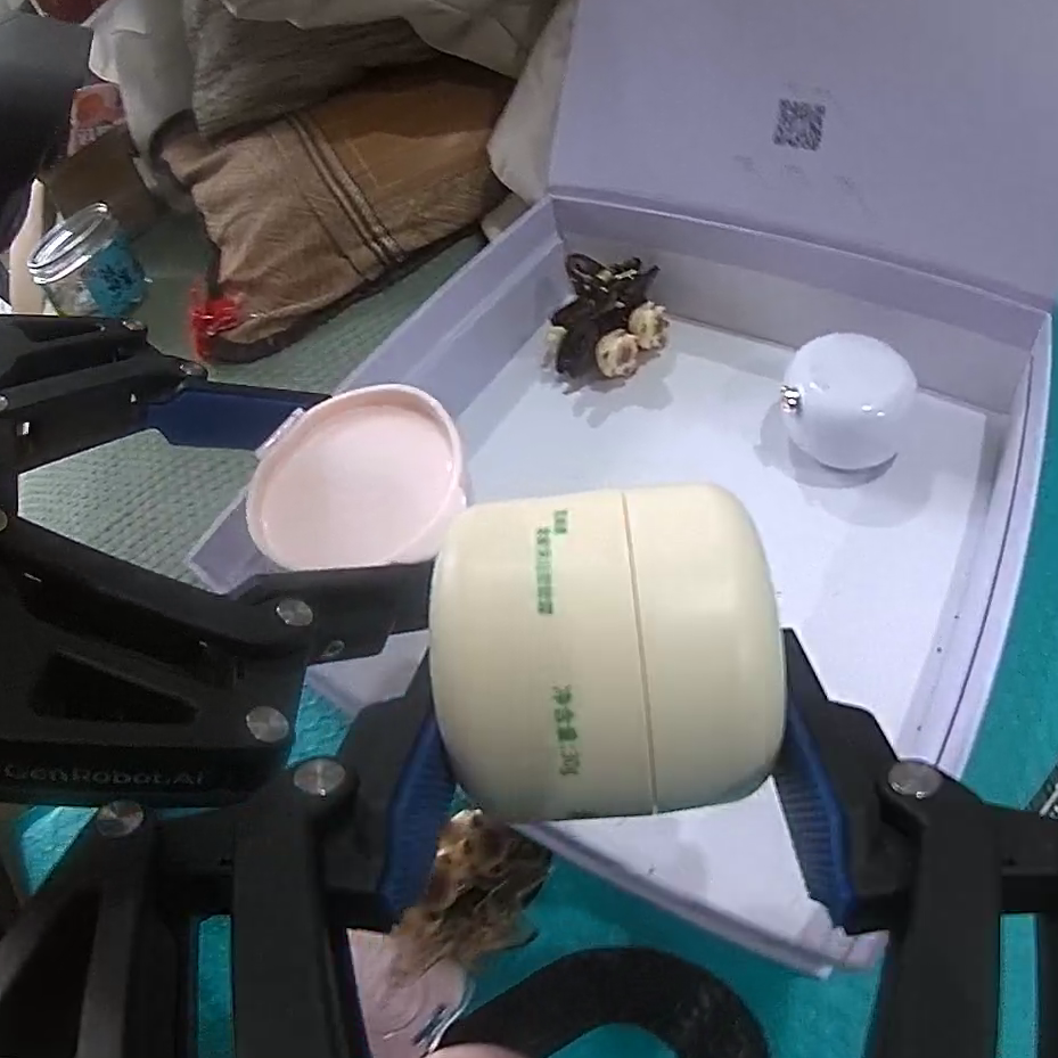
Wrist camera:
Point to a small white round case, then give the depth in centimeters. Answer: [851, 401], 22.5 centimetres
Do you see a pink round compact anywhere? Reply YES or NO. Answer: YES
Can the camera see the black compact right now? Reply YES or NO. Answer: NO
Give a pixel on the open white gift box, and its distance along the optical axis in centimeters. Answer: [997, 583], 16.9 centimetres
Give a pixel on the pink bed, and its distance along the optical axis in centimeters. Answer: no pink bed in view
